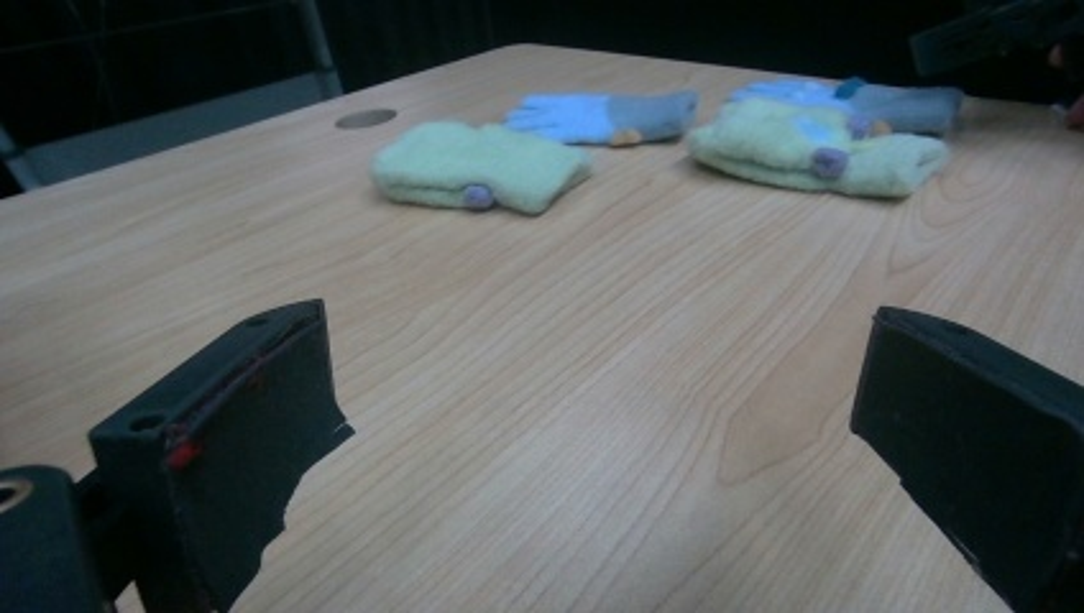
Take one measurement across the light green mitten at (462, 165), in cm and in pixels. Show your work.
Actual span ≈ 11.6 cm
Endpoints: (375, 159), (586, 175)
Span in the image = √((586 − 375)² + (175 − 159)²) = 212 px
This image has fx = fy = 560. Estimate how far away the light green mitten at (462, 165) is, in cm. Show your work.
Depth = focal length × actual span / span in the image = 560 × 11.6 / 212 = 30.6 cm
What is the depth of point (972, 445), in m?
0.069
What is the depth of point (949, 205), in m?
0.256
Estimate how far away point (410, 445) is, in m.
0.168
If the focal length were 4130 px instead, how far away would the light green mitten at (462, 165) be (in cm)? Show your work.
Depth = focal length × actual span / span in the image = 4130 × 11.6 / 212 = 226.0 cm
